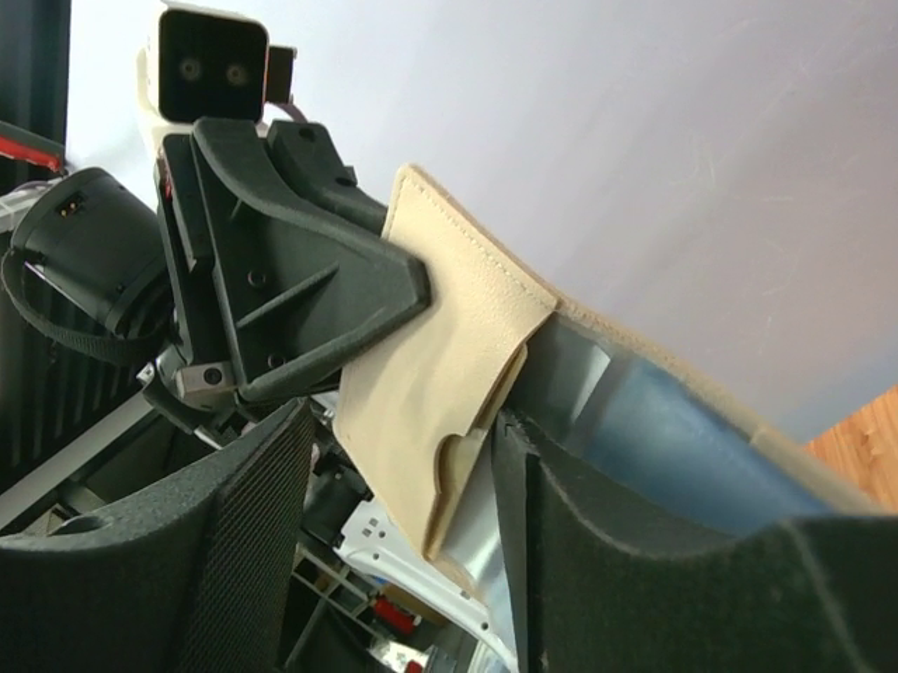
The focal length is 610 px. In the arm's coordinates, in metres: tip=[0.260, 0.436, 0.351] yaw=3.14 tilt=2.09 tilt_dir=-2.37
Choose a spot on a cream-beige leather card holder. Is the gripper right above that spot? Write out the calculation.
Cream-beige leather card holder: pixel (425, 386)
Where the gripper would land: (430, 435)
Gap right in the picture ≈ 0.009 m
Gap up in the picture ≈ 0.001 m
Picture right, in the arm's axes = (cos(yaw), sin(yaw)) = (cos(3.14), sin(3.14)) = (-1.000, 0.002)
Picture up, in the arm's axes = (-sin(yaw), cos(yaw)) = (-0.002, -1.000)
Move = gap right * picture right + gap up * picture up = 0.009 * (-1.000, 0.002) + 0.001 * (-0.002, -1.000) = (-0.009, -0.001) m
Target = tip + move = (0.260, 0.436) + (-0.009, -0.001) = (0.251, 0.435) m
Distance to move = sqrt((-0.009)^2 + (-0.001)^2) = 0.009 m
Lined up (within 0.02 m)? 0.009 < 0.02, so yes
